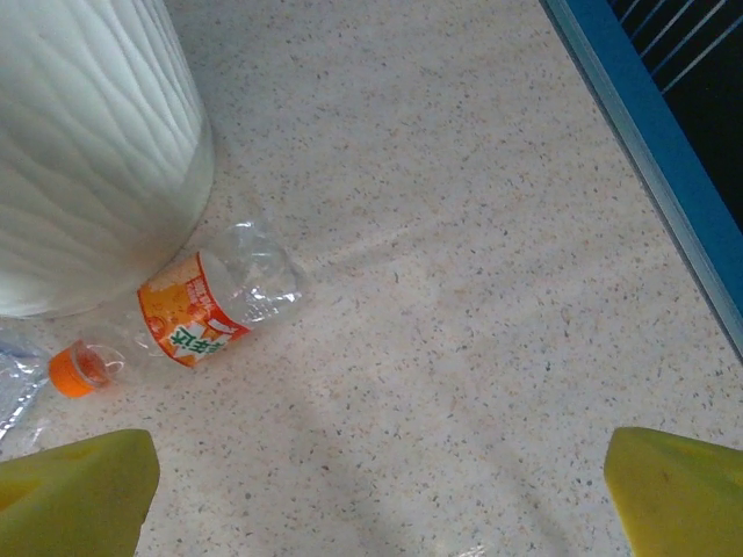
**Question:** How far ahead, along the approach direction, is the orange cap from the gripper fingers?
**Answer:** ~143 millimetres

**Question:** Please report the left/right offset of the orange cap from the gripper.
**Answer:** 174 millimetres to the left

